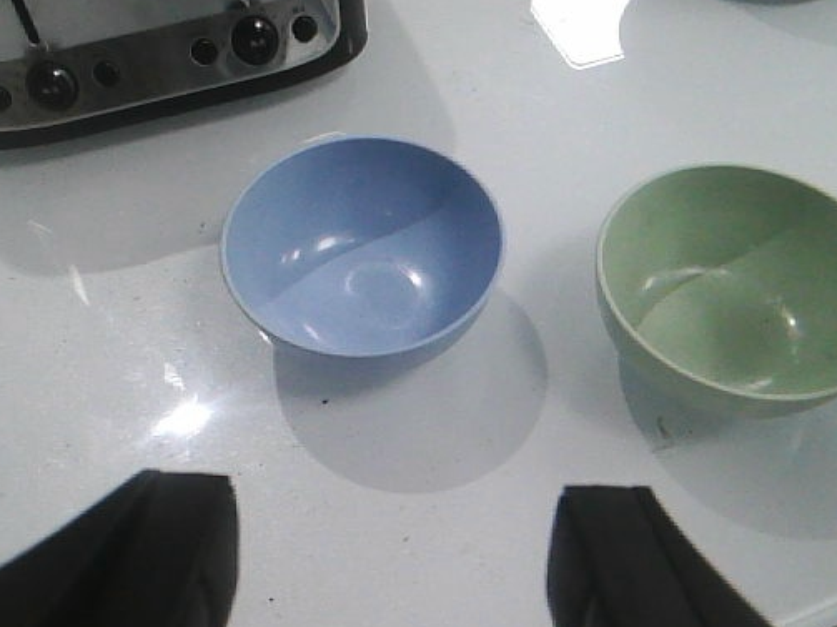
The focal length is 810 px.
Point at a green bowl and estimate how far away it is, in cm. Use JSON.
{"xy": [752, 296], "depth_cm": 41.9}
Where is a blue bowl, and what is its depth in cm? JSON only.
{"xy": [363, 243], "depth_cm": 44.0}
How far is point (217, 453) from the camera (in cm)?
38.4
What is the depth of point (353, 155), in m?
0.42
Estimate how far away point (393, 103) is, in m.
0.51
